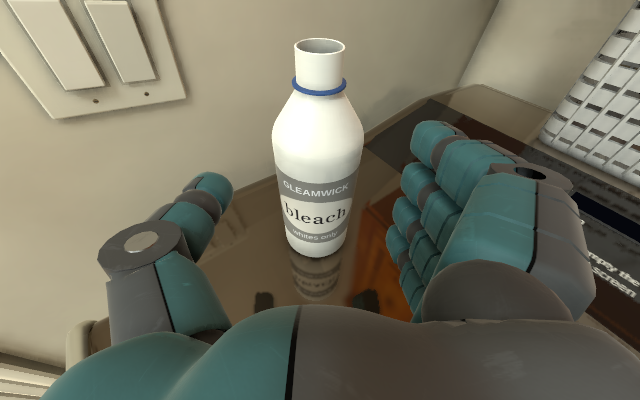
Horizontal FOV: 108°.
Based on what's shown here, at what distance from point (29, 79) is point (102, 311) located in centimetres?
41.3

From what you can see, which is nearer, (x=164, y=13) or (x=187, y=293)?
(x=187, y=293)

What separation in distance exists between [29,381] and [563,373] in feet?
2.41

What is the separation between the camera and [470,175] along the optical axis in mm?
98

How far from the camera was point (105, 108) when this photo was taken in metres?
0.25

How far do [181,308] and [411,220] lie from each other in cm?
13.8

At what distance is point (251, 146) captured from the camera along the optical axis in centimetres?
39.6

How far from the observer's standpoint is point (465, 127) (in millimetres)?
396

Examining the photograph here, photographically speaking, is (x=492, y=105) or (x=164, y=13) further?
(x=492, y=105)

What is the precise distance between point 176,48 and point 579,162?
545mm

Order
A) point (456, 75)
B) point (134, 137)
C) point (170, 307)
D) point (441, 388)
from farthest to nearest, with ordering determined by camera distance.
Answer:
point (456, 75)
point (134, 137)
point (170, 307)
point (441, 388)

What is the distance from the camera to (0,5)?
0.586ft

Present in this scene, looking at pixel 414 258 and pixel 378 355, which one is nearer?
pixel 378 355

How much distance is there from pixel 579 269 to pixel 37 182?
0.43m

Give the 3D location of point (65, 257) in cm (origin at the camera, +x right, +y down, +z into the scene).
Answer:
(-36.1, 8.2, 33.3)

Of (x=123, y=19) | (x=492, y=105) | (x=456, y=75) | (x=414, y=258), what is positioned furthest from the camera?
(x=456, y=75)

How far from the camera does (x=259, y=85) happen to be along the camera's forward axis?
338 mm

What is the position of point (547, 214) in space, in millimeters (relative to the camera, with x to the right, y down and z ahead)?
(60, 4, 62)

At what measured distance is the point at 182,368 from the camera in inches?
1.63

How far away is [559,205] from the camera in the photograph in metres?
0.07

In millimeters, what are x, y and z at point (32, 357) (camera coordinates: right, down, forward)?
(-501, 275, 409)

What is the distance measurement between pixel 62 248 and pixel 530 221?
1.605 feet

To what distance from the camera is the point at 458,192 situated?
107 mm
